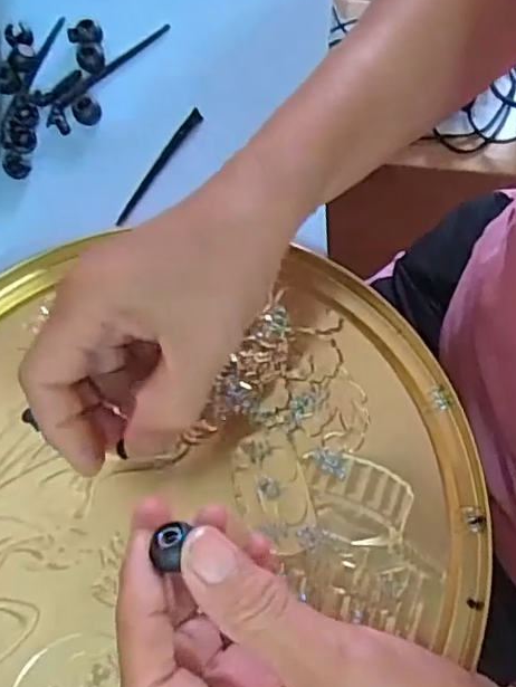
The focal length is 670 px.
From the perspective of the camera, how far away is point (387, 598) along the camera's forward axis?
0.985 feet

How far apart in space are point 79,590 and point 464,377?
24.0cm

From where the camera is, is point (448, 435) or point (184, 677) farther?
point (448, 435)

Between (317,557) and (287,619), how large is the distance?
101 millimetres

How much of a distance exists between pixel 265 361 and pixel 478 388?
0.131 metres

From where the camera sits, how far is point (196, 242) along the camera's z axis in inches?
10.40

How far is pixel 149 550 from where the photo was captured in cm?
22.4

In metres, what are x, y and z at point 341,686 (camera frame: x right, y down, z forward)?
(0.026, 0.102, 0.200)

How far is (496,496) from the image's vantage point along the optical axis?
0.367 meters

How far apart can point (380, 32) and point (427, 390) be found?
0.562 feet

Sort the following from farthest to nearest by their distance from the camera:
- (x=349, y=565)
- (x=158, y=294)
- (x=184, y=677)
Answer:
(x=349, y=565) > (x=158, y=294) > (x=184, y=677)

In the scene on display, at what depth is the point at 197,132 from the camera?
0.397 meters

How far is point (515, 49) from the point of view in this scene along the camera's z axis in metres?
0.322

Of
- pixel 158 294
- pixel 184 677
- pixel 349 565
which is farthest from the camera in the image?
pixel 349 565

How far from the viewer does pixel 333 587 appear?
30.1 centimetres

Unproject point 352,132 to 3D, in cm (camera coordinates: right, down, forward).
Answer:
(4.2, -9.1, 28.6)

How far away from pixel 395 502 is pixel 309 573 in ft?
0.168

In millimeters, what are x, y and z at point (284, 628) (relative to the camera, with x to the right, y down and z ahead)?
(9, 87, 206)

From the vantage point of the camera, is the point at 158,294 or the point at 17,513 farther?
the point at 17,513

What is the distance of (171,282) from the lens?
261mm

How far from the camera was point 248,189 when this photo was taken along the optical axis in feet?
0.895

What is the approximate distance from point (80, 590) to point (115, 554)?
2.1cm
